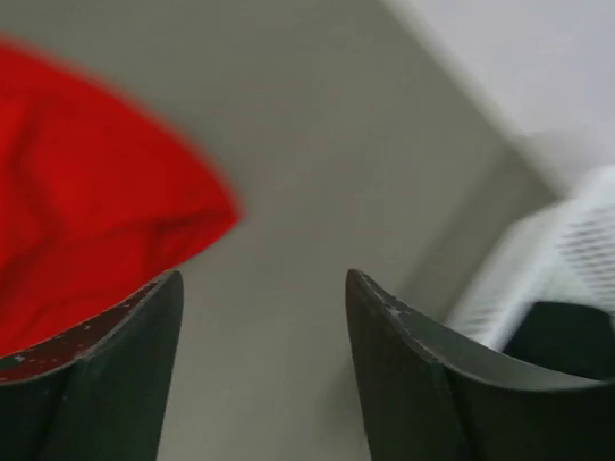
Q1. Which way should a virtual pan shift the view, left or right, so that the white lattice basket at (573,251) drifts toward the centre?
1: left 2: right
A1. 2

Q2. One statement says the red cloth at (56,197) is right of the image centre; another says it is left. Which should be accepted, the second or the first?
1: the first 2: the second
A2. 2

